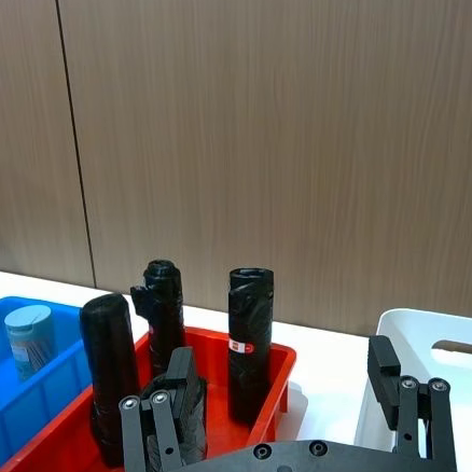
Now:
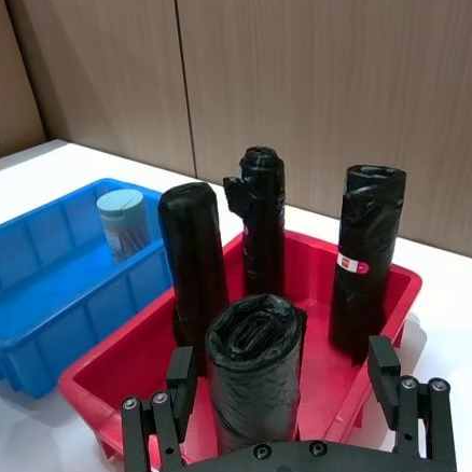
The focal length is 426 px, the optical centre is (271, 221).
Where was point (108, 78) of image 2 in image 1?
[5, 201]
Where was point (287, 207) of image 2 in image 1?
[184, 307]
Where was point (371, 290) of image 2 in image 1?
[257, 365]
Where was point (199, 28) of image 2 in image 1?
[98, 160]
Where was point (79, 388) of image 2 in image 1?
out of view
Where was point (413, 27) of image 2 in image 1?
[270, 161]
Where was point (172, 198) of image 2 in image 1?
[92, 309]
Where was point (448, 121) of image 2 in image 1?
[305, 227]
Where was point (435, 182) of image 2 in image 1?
[303, 274]
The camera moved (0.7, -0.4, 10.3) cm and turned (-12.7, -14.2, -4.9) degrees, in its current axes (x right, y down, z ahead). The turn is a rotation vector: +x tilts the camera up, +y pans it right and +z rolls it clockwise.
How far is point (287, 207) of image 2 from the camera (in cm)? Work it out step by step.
Same point in image 1: (184, 307)
Lens distortion: small
Without the rotation = (184, 307) rotated by (12.7, 14.2, 4.9) degrees = (289, 207)
Parallax in x = 289 - 287 = 2 px, too small to triangulate
Estimated depth: about 62.2 cm
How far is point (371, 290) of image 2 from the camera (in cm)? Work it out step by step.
Same point in image 1: (257, 365)
Lens distortion: small
Without the rotation = (257, 365) rotated by (12.7, 14.2, 4.9) degrees = (354, 270)
Parallax in y = 270 - 290 = -20 px
Pixels from centre = 270 - 221 = 49 px
Depth = (focal length * move down - pixels from centre * move ahead) / parallax = (426 * (-0.4) - 49 * 10.3) / (-20) = (-170.4 - 504.7) / (-20) = -675.1 / (-20) = 33.8 cm
